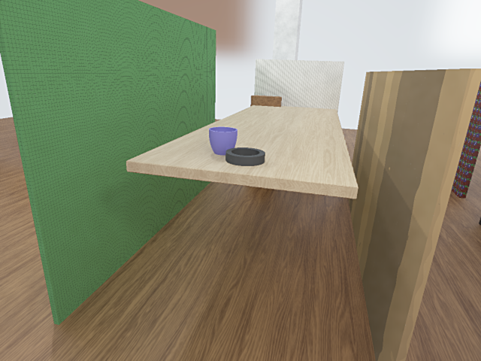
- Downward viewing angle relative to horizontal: 19°
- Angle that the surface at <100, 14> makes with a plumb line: 0°
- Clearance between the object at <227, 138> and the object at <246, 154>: 1 cm
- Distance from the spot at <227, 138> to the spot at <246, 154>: 7 cm
